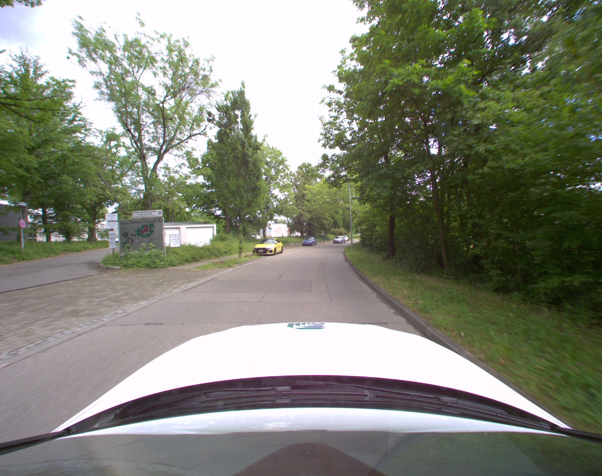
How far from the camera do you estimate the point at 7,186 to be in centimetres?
1755

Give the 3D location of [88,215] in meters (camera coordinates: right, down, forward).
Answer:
(-30.17, -3.15, 33.00)

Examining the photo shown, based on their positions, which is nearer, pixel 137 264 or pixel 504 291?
pixel 504 291

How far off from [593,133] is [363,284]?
545 cm

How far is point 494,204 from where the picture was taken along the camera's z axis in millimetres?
5269

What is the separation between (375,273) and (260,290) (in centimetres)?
408

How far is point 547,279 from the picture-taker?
3.86 meters

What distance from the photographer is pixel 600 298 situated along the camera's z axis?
345 cm

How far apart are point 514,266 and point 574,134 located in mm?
3268

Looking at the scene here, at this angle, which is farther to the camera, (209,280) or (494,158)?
(209,280)

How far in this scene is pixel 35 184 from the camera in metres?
18.7

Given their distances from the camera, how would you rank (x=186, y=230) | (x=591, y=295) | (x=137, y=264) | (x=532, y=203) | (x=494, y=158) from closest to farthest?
(x=591, y=295), (x=532, y=203), (x=494, y=158), (x=137, y=264), (x=186, y=230)

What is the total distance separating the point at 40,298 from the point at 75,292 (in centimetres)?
75

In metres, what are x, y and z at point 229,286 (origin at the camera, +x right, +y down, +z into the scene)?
(-2.27, 1.53, 7.40)

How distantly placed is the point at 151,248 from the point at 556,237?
15.5 meters

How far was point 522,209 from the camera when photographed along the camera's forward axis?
4.58m

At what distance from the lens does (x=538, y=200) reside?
13.8 feet

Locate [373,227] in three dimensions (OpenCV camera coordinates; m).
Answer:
(6.01, -0.91, 19.07)

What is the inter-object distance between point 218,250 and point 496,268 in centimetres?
1677

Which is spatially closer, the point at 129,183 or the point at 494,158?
the point at 494,158

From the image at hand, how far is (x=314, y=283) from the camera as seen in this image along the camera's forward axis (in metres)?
7.61

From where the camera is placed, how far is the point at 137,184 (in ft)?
48.3

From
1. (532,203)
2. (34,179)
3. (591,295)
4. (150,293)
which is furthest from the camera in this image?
(34,179)
